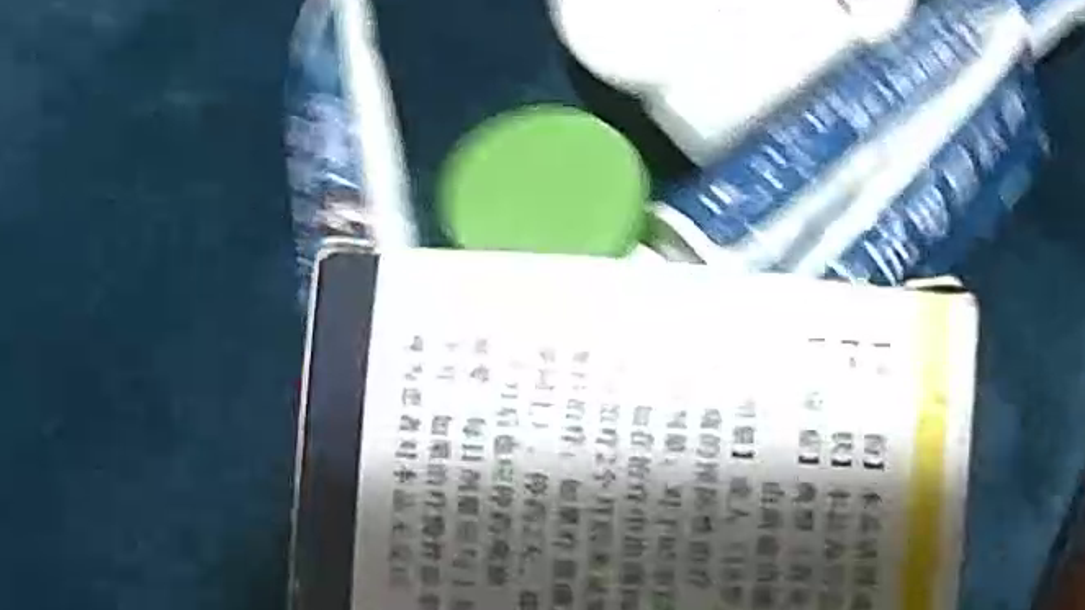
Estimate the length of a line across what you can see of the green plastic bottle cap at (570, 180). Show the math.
True size ≈ 3.0 cm
Edges: (439, 175), (648, 183)
Size in the image = √((648 − 439)² + (183 − 175)²) = 209 px
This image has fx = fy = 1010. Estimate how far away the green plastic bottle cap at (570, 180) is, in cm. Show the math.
Distance = focal length × true size / size in the image = 1010 × 3.0 / 209 = 14.5 cm
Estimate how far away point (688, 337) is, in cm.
9.4
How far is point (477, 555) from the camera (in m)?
0.093
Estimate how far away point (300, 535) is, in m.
0.094
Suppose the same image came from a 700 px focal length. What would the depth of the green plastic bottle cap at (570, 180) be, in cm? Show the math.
Distance = focal length × true size / size in the image = 700 × 3.0 / 209 = 10.0 cm
